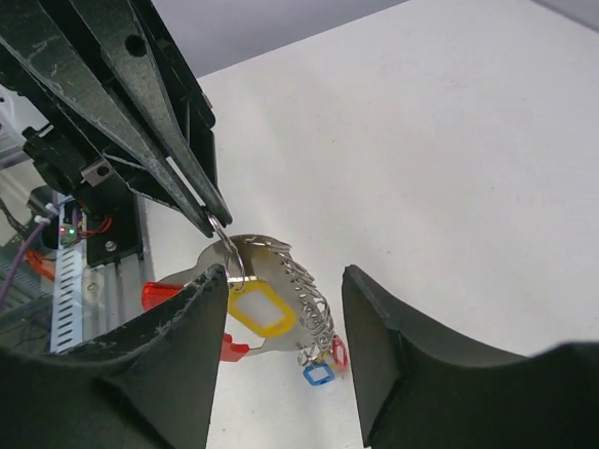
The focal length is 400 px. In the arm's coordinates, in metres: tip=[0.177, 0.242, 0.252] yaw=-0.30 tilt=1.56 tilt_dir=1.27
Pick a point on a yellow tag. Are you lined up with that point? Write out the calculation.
Yellow tag: at (256, 305)
Where the gripper would land if lowered vertically: (341, 423)
Gap right in the picture: about -0.024 m
Gap up in the picture: about 0.014 m
Picture right, in the arm's axes = (cos(yaw), sin(yaw)) = (cos(-0.30), sin(-0.30)) = (0.955, -0.296)
Picture up, in the arm's axes = (-sin(yaw), cos(yaw)) = (0.296, 0.955)
Move = gap right * picture right + gap up * picture up = -0.024 * (0.955, -0.296) + 0.014 * (0.296, 0.955) = (-0.019, 0.020) m
Goal = tip + move = (0.177, 0.242) + (-0.019, 0.020) = (0.158, 0.262) m
Distance to move = sqrt((-0.019)^2 + 0.020^2) = 0.028 m
Lined up (within 0.02 m)? 0.028 >= 0.02, so no
